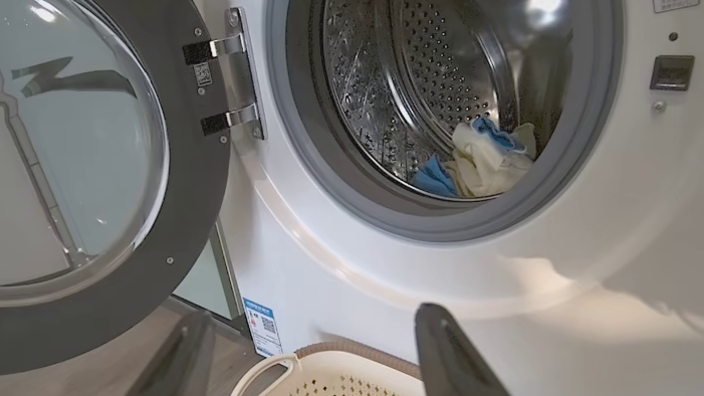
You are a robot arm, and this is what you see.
Looking at pixel (358, 391) and pixel (199, 54), what sits nearer the lens is pixel (199, 54).
Pixel (374, 189) lies at roughly 55.1 cm from the camera.
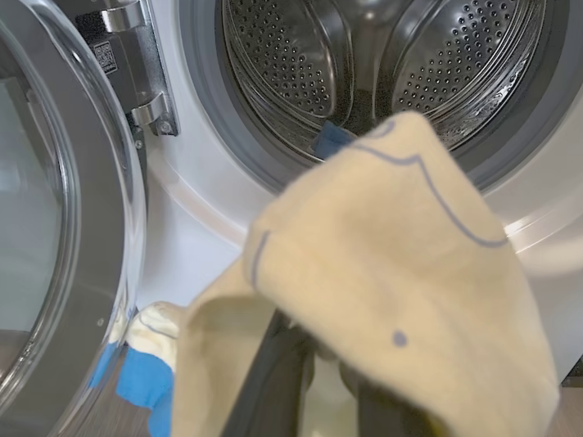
Looking at pixel (92, 80) and pixel (146, 38), what sits nearer the lens is pixel (92, 80).
Pixel (155, 57) lies at roughly 34.1 cm from the camera.
